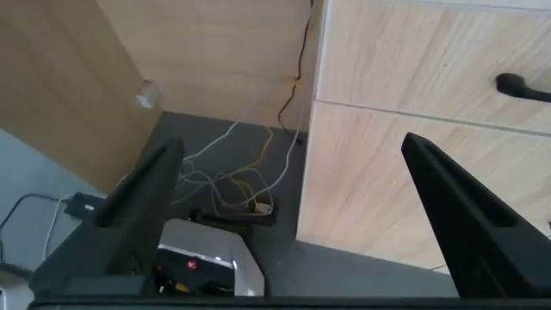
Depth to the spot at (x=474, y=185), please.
approximately 9.0 cm
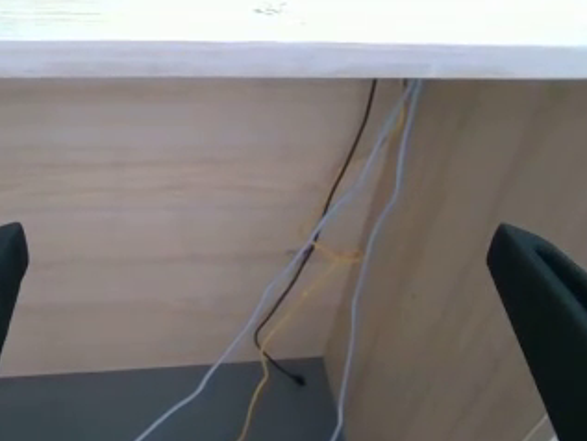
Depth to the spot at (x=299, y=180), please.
approximately 95.8 cm
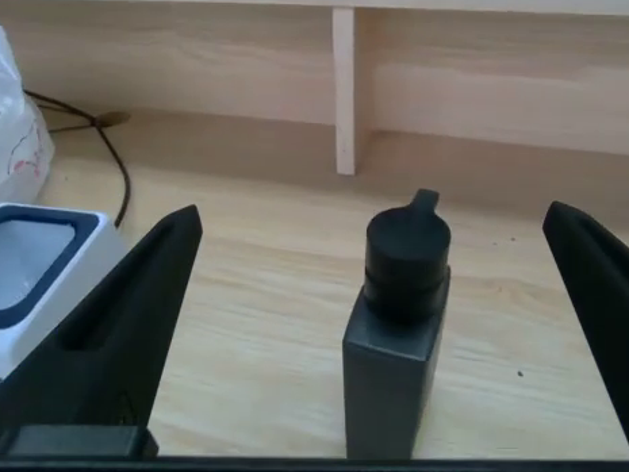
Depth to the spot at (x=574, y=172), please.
approximately 41.2 cm
